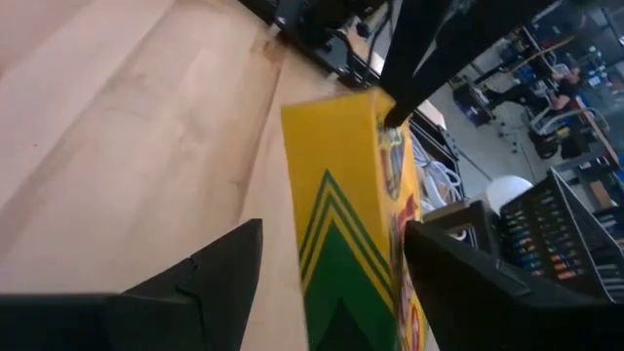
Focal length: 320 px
**Where is the yellow cardboard crayon box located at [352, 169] vertically relative to where my hand is pointing, in the wrist camera image? (in cm) Just the number. Positive means down.**
-2.7

